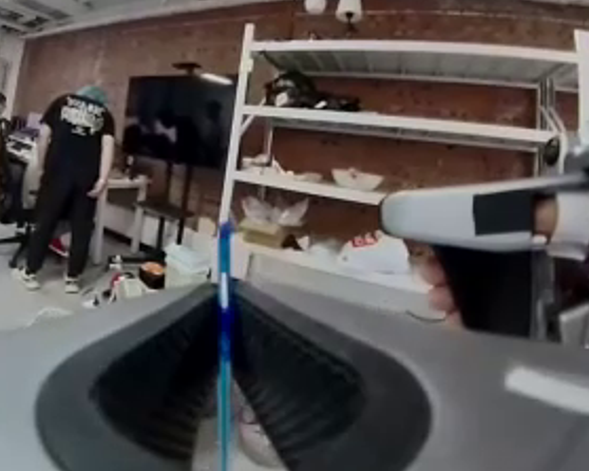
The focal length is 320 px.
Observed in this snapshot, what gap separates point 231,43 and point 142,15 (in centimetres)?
121.5

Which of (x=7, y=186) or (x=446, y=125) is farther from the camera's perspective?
(x=7, y=186)

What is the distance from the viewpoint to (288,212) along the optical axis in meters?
1.895

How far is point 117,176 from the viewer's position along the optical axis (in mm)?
2546

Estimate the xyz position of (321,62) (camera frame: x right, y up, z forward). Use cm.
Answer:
(23.2, 116.0, 199.5)

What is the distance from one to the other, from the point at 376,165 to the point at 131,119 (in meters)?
2.056

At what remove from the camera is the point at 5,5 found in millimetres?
2305

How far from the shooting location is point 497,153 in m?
2.121

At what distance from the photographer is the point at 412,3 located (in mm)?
2039

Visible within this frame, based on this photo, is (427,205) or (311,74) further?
(311,74)

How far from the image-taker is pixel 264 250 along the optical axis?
1.973 m

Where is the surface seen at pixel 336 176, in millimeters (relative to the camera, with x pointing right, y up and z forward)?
(256, 342, 1913)

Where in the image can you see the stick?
[224, 387]

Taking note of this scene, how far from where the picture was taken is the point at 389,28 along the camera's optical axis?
212.8cm

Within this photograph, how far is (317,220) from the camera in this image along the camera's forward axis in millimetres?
2516

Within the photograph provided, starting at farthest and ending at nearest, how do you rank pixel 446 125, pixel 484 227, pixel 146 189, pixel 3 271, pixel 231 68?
pixel 146 189 → pixel 231 68 → pixel 3 271 → pixel 446 125 → pixel 484 227

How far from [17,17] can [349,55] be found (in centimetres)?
490.1

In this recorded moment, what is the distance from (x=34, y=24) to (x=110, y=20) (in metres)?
1.968
